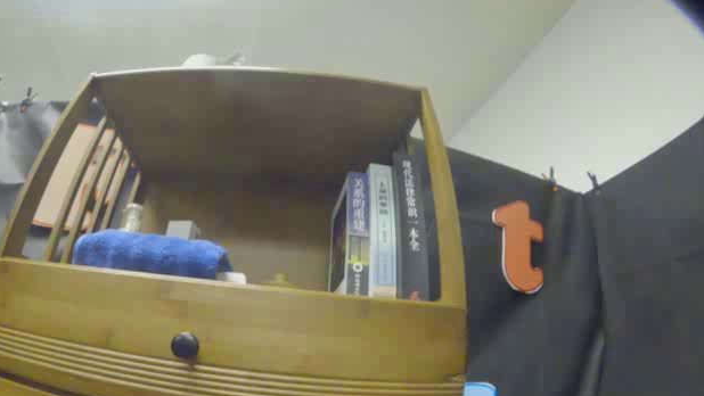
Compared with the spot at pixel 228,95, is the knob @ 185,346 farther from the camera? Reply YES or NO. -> NO.
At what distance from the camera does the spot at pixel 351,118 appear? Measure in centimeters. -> 66.4
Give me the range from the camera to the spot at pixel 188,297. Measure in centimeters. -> 29.3
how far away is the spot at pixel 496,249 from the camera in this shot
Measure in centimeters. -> 83.2
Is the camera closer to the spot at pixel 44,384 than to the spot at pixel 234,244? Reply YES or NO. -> YES.
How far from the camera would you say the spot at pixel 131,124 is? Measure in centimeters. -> 64.9
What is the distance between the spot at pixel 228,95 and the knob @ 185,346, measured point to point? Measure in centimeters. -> 51.6
